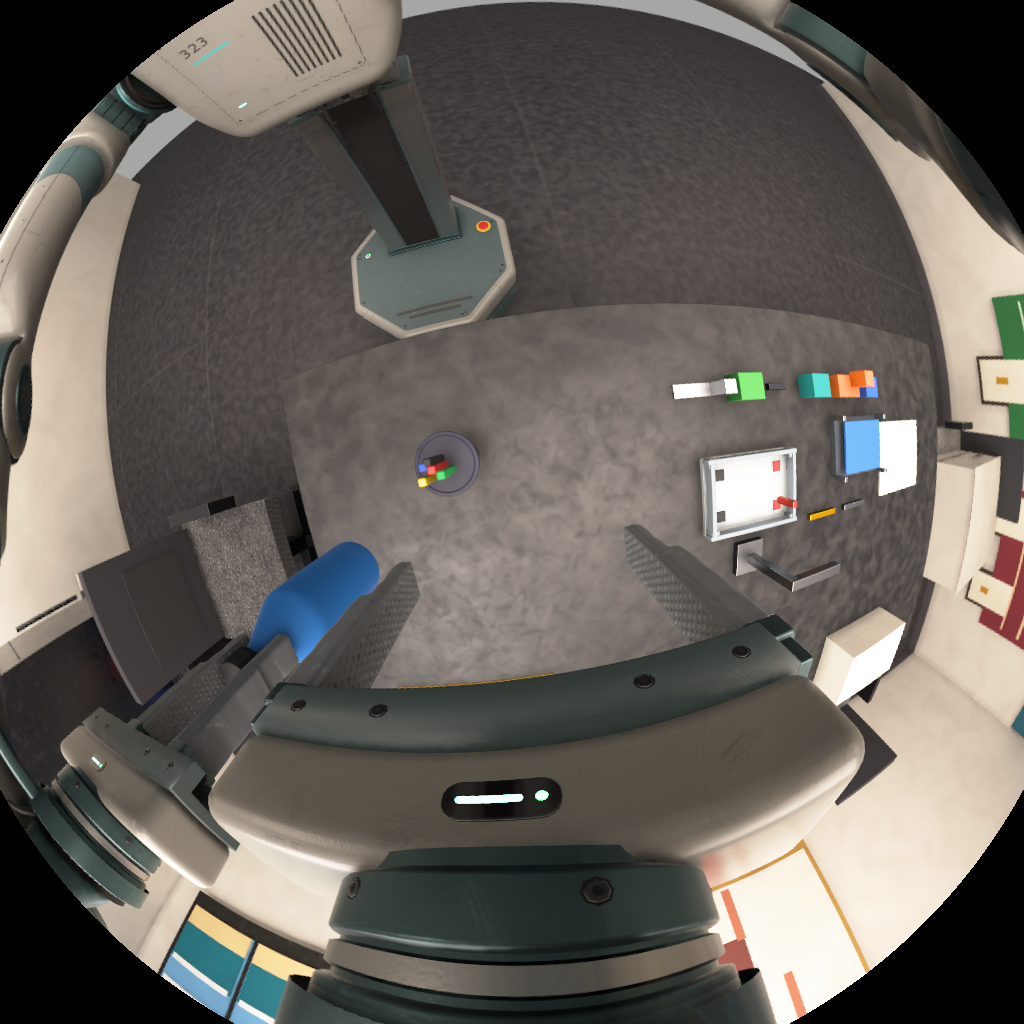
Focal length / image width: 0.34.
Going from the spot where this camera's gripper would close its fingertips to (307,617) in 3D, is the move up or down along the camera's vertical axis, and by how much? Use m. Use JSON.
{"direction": "down", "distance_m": 0.052}

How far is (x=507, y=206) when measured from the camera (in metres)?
1.076

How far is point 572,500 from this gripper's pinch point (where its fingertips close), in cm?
40.9

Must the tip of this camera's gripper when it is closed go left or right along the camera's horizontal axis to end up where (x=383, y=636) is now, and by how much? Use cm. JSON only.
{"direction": "left", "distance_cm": 6.4}

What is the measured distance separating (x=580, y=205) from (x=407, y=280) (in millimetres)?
845

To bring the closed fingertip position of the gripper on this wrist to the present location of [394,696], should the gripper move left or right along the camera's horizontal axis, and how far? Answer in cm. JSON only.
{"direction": "left", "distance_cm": 3.2}

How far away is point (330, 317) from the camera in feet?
3.897

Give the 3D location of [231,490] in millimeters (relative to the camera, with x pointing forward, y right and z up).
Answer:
(1357, -1397, 107)

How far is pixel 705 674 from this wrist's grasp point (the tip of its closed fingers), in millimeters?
151

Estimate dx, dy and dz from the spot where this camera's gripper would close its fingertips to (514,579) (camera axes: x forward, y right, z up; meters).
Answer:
(0.427, 0.000, -0.093)

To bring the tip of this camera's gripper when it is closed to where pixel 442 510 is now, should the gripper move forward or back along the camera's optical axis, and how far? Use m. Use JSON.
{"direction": "forward", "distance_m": 0.400}

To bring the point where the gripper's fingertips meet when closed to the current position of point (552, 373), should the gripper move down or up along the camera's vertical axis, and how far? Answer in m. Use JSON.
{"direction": "up", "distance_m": 0.262}

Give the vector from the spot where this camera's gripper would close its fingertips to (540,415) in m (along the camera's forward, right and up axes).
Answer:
(0.363, 0.043, 0.191)

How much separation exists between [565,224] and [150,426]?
2.518 m

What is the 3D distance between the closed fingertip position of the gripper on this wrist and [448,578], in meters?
0.455

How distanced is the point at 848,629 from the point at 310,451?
1452 millimetres

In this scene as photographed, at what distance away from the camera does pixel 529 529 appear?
0.612 metres

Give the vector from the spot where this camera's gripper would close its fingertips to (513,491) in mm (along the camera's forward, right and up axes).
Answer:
(392, -2, 66)

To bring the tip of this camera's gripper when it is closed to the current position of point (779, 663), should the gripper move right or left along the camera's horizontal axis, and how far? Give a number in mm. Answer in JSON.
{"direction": "right", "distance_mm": 52}

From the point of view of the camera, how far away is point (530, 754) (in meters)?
0.051
